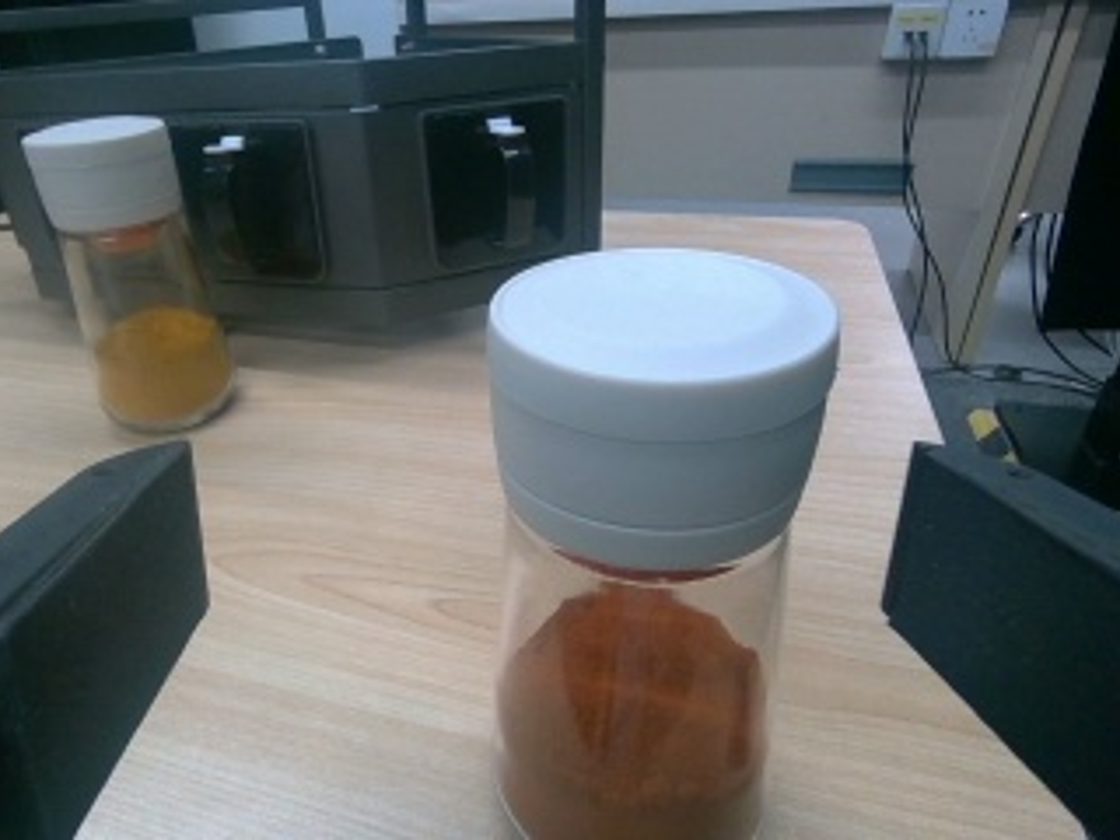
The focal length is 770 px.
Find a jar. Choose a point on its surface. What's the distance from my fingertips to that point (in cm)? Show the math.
Where the fingertips would meet: at (535, 465), depth ~ 11.2 cm
Jar: at (103, 166), depth ~ 35.5 cm
Ahead = object depth - fingertip depth = 35.5 - 11.2 = 24.3 cm
Right of the fingertips ~ -18.3 cm
Down from the fingertips ~ -12.6 cm
Total distance = sqrt(ahead**2 + right**2 + down**2) = sqrt(24.3**2 + (-18.3)**2 + (-12.6)**2) = 32.9 cm
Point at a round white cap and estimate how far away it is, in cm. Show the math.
Position in the image: (659, 344)
Edges: (495, 409), (824, 409)
Size in the image = 824 - 495 = 329 px
Physical size ~ 5.9 cm
Distance = focal length * physical size / size in the image = 770 * 5.9 / 329 = 13.8 cm
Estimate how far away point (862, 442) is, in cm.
37.5
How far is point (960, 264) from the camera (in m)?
1.571
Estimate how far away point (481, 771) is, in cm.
23.4
